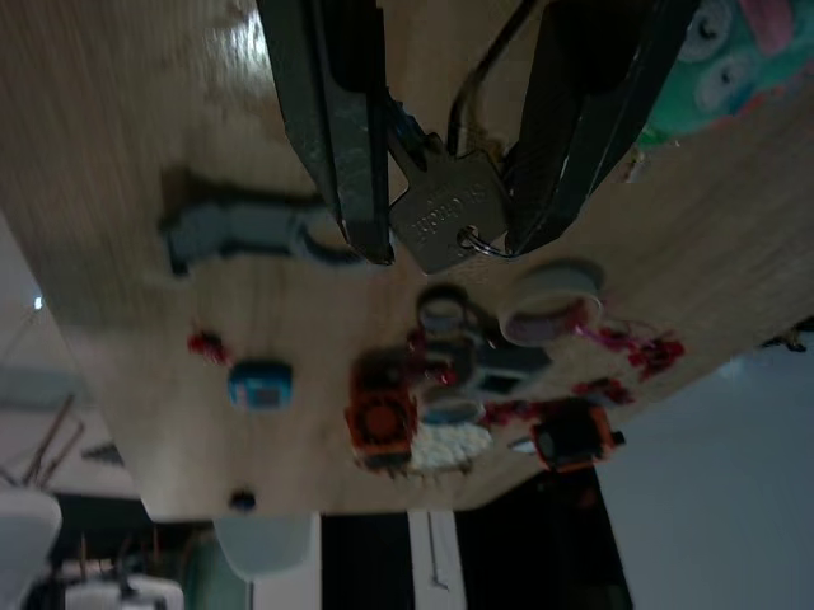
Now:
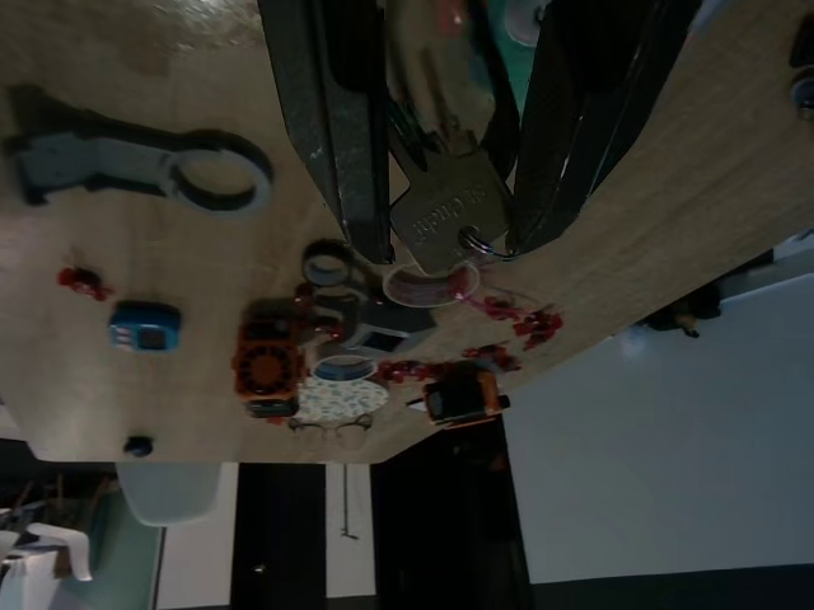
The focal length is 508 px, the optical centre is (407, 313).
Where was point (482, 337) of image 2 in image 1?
[594, 371]
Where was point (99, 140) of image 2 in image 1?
[236, 209]
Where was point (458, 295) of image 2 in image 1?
[577, 329]
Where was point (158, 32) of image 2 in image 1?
hidden
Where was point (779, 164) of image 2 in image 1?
out of view
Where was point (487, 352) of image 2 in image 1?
[599, 386]
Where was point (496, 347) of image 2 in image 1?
[609, 380]
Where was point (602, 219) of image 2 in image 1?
[733, 236]
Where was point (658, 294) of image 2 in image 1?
[791, 310]
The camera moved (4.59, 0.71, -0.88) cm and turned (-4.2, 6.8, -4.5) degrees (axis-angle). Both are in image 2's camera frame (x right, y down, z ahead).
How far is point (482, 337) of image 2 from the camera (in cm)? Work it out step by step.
Match in image 1: (594, 371)
Lens distortion: small
Corrected for the turn = (594, 371) rotated by (4.2, -6.8, 4.5) degrees = (524, 344)
Shift in x = 524 - 482 = 42 px
Pixels from centre = 524 - 407 = 117 px
Depth = (focal length * move right - pixels from centre * move ahead) / shift = (508 * 4.59 - 117 * (-0.88)) / 42 = (2331.72 - (-102.96)) / 42 = 2434.68 / 42 = 58.0 cm
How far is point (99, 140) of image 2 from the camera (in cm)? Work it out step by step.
Match in image 1: (236, 209)
Lens distortion: small
Corrected for the turn = (236, 209) rotated by (4.2, -6.8, 4.5) degrees = (173, 147)
Shift in x = 173 - 99 = 74 px
Pixels from centre = 173 - 407 = -234 px
Depth = (focal length * move right - pixels from centre * move ahead) / shift = (508 * 4.59 - (-234) * (-0.88)) / 74 = (2331.72 - 205.92) / 74 = 2125.8 / 74 = 28.7 cm
